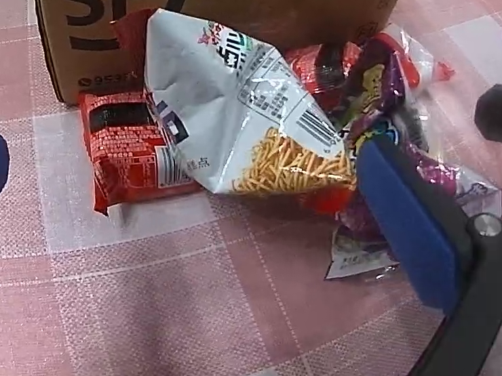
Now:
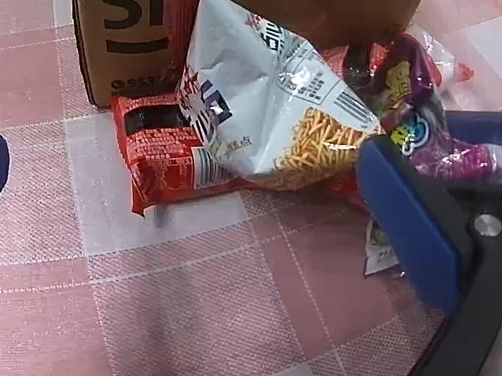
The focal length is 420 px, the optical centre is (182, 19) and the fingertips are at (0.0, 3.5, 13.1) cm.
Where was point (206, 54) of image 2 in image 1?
[159, 76]
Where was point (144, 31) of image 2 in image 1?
[107, 27]
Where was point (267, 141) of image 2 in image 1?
[226, 161]
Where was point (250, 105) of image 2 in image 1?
[207, 125]
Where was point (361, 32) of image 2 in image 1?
[335, 30]
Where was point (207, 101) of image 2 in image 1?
[163, 120]
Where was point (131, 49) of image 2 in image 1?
[96, 46]
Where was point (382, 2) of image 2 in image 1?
[355, 0]
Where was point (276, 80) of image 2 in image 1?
[237, 97]
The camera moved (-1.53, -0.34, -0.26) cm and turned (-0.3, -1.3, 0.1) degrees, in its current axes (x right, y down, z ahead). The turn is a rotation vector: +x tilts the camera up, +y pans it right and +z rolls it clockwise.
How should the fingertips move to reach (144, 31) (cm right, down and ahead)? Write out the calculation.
Same point in image 1: (107, 27)
Lens distortion: small
Corrected for the turn = (107, 27) rotated by (0.3, 1.3, -0.1) degrees = (117, 25)
Disparity in x = 117 - 144 = -27 px
Pixels from centre = 117 - 182 = -65 px
Depth = (focal length × move right - pixels from centre × move ahead) / disparity = (420 × (-1.53) - (-65) × (-0.26)) / (-27) = (-642.6 - 16.9) / (-27) = -659.5 / (-27) = 24.4 cm
Right of the camera = (x - centre x) × depth / focal length = (144 - 182) × 24.4 / 420 = -2.2 cm
Down from the camera = (y - centre y) × depth / focal length = (31 - 19) × 24.4 / 420 = 0.7 cm
Offset = (right, down, depth) - fingertips = (-2.2, 0.7, 24.4) - (0.0, 3.5, 13.1) = (-2.2, -2.8, 11.3) cm
Between the fingers? no
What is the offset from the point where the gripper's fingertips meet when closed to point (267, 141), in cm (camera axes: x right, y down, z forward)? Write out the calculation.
Same point in image 1: (226, 161)
Lens distortion: too large to triangulate
Depth ≈ 18.2 cm
Right of the camera ≈ 3.9 cm
Down from the camera ≈ 5.6 cm
Offset = (right, down, depth) - fingertips = (3.9, 5.6, 18.2) - (0.0, 3.5, 13.1) = (3.9, 2.1, 5.1) cm
Between the fingers? no
